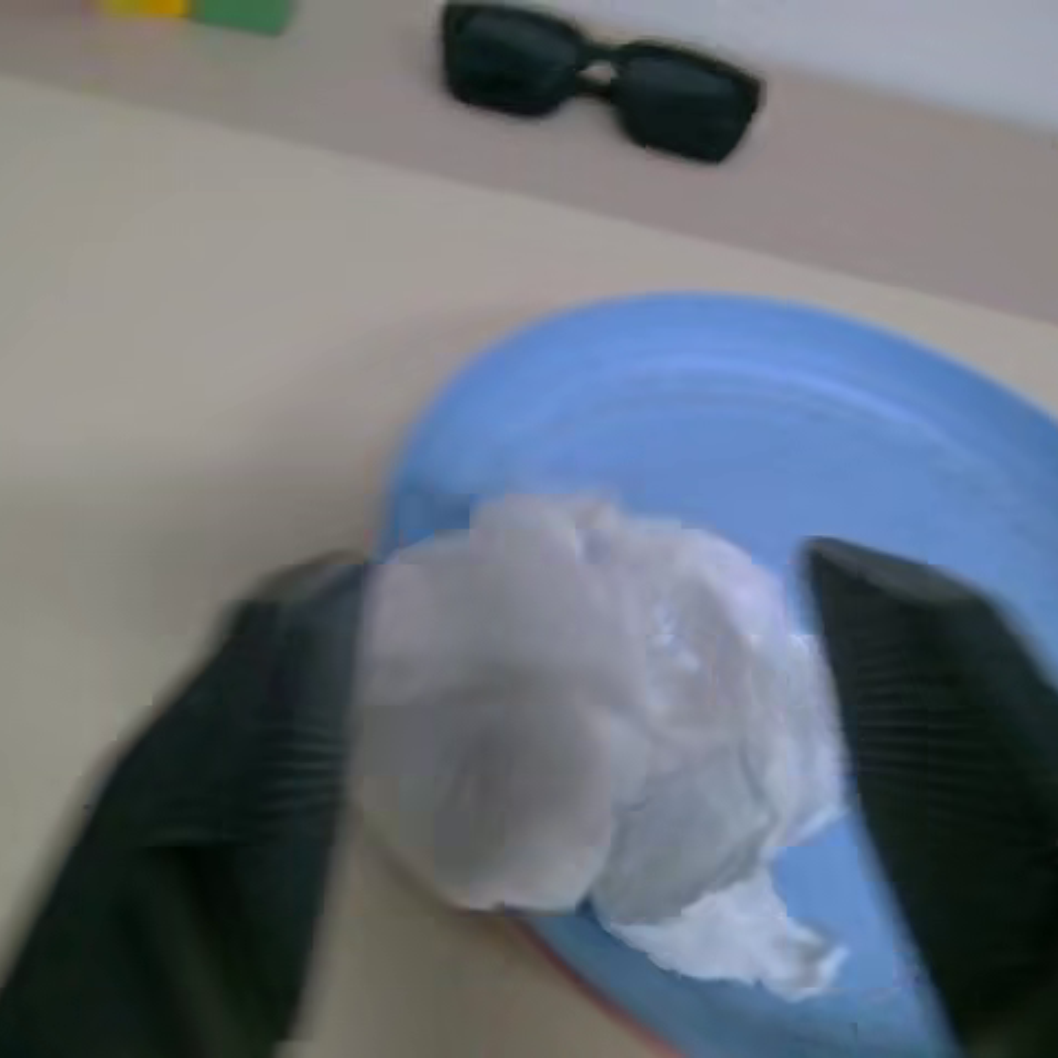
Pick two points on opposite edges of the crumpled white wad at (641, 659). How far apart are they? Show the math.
Physical span ≈ 6.5 cm
Edge pixels: (566, 908), (682, 524)
Apparent span = √((682 - 566)² + (908 - 524)²) = 401 px
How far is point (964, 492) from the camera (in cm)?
23.2
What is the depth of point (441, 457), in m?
0.19
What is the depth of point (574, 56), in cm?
37.1
